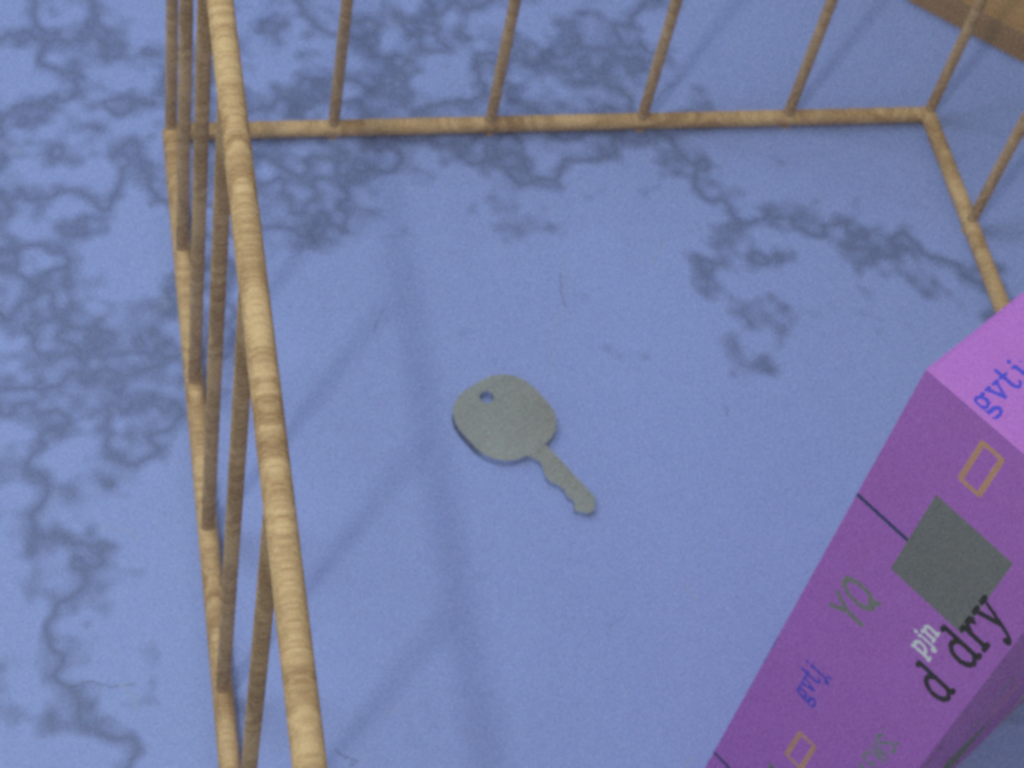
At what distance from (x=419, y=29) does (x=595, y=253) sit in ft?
0.333

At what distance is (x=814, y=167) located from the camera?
60.4 centimetres

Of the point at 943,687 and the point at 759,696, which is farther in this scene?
the point at 759,696

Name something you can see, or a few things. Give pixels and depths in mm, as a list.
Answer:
- key (516, 433): 525 mm

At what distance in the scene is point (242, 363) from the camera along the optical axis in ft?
1.163

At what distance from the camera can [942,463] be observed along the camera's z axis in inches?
13.34

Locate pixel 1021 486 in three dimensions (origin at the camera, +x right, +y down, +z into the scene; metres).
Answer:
(0.086, 0.017, 0.326)

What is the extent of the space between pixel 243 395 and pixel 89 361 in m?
0.171

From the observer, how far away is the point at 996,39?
0.645m

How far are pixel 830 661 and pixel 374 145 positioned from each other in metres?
0.249

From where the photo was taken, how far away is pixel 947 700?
37.4 centimetres

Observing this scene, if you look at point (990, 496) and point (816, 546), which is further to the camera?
point (816, 546)

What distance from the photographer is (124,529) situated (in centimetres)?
49.3

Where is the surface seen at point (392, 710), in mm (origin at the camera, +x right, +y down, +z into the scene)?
(-29, 81, 475)

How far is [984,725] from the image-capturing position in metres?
0.452

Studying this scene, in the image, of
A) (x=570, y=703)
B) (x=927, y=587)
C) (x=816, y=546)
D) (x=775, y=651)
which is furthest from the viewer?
(x=816, y=546)

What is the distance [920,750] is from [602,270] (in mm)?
215

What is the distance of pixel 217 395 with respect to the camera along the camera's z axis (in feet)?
1.448
